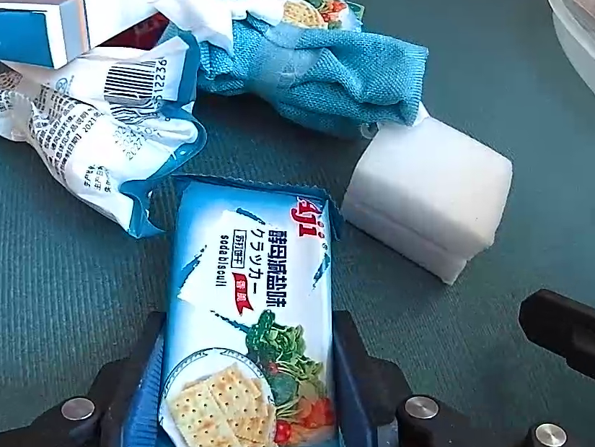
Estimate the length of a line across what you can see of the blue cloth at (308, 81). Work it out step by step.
Physical size ≈ 3.7 cm
Edges: (303, 126), (316, 28)
Apparent size = √((316 - 303)² + (126 - 28)²) = 99 px
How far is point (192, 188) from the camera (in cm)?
13.6
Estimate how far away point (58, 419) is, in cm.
7.1
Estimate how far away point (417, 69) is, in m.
0.15
